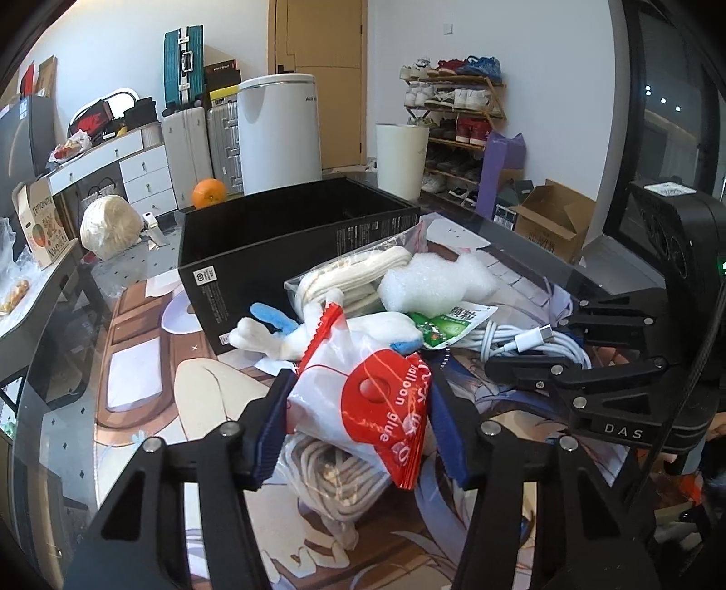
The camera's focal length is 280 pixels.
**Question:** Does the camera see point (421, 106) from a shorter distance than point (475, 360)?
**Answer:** nope

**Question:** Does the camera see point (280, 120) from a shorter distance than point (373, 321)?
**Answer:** nope

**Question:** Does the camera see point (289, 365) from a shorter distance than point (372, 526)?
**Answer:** nope

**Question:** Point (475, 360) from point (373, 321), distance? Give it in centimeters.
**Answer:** approximately 8.4 centimeters

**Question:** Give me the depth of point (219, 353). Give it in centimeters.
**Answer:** approximately 17.9 centimeters

